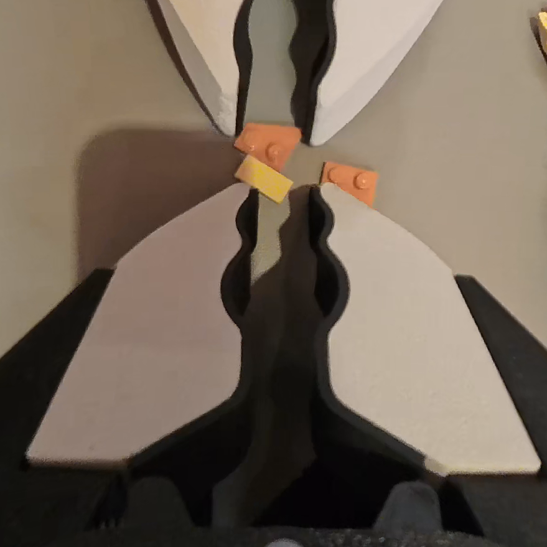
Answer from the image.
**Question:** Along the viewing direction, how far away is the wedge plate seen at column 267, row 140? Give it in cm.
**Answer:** 14.6 cm

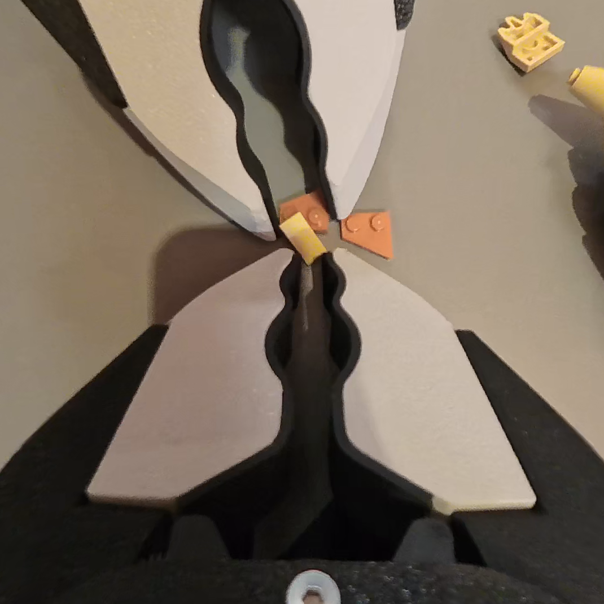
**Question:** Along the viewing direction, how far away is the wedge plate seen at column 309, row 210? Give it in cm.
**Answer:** 14.6 cm

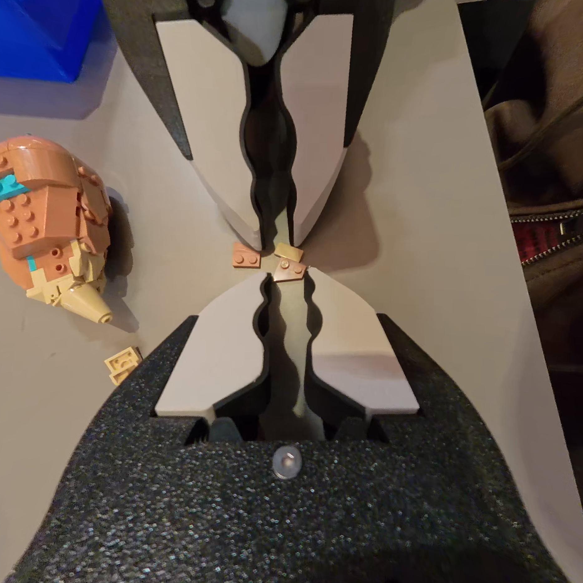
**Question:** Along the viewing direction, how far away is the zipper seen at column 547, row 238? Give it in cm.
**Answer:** 16.4 cm

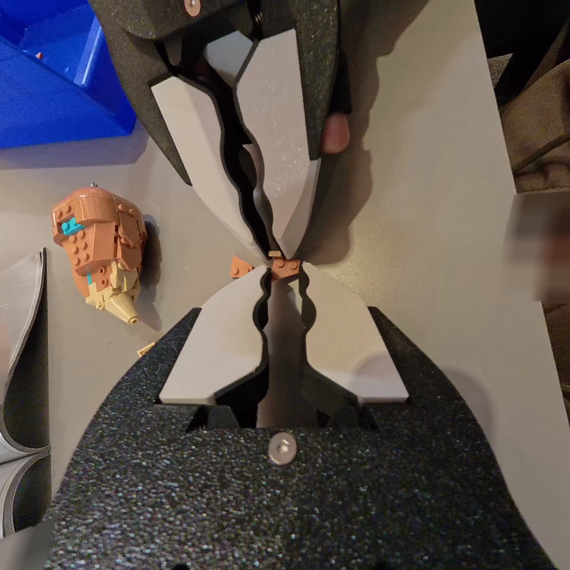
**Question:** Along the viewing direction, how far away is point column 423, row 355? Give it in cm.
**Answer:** 7.5 cm

